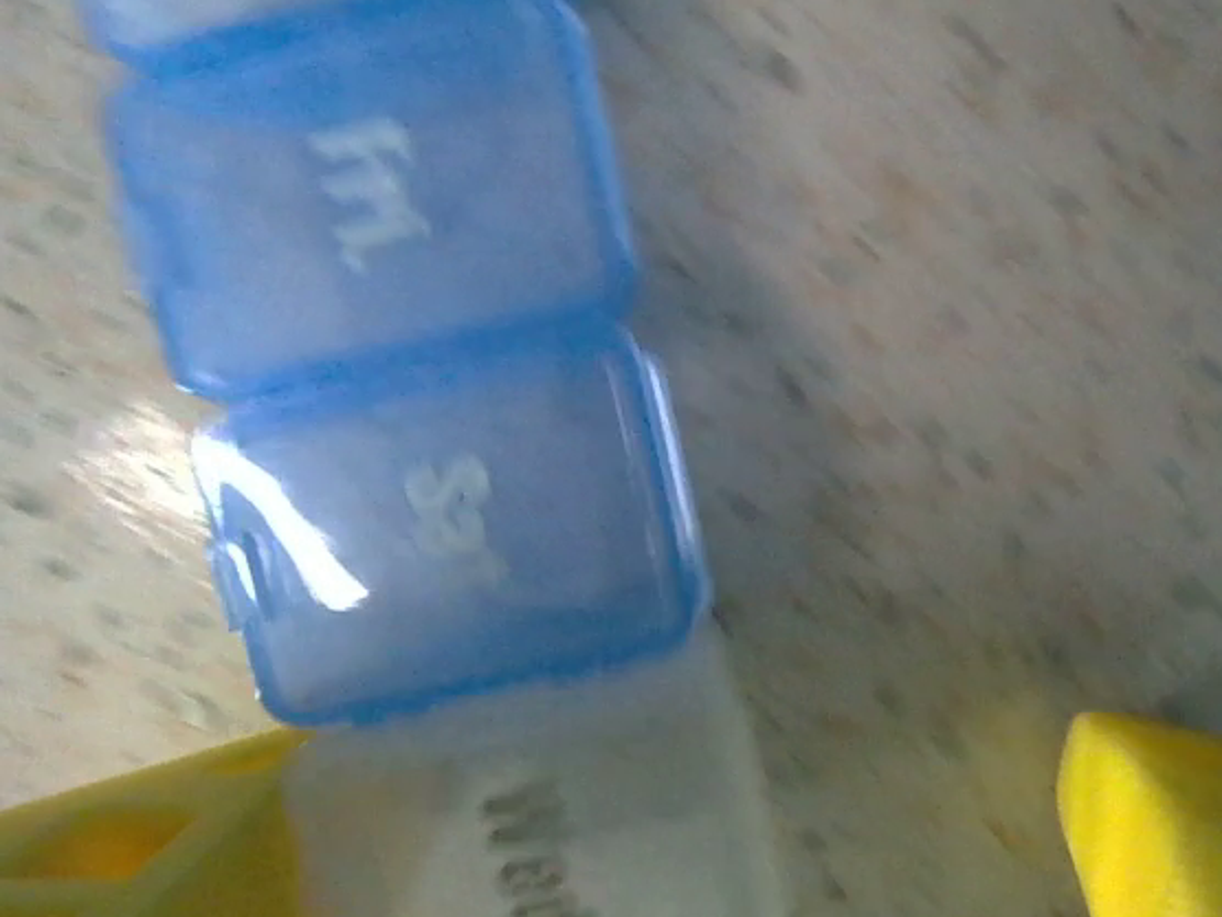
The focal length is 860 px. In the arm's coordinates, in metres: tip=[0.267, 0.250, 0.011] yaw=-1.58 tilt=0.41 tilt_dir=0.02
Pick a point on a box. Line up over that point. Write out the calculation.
Box: pixel (407, 454)
Spot straight below the gripper: (719, 759)
Offset right in the picture: about -0.026 m
Offset up in the picture: about 0.035 m
Picture right, in the arm's axes = (cos(yaw), sin(yaw)) = (cos(-1.58), sin(-1.58)) = (-0.009, -1.000)
Picture up, in the arm's axes = (-sin(yaw), cos(yaw)) = (1.000, -0.009)
Move = offset right * picture right + offset up * picture up = -0.026 * (-0.009, -1.000) + 0.035 * (1.000, -0.009) = (0.035, 0.026) m
Target = tip + move = (0.267, 0.250) + (0.035, 0.026) = (0.302, 0.276) m
Length of the move = sqrt(0.035^2 + 0.026^2) = 0.044 m
Already lined up (within 0.02 m)? 0.044 >= 0.02, so no
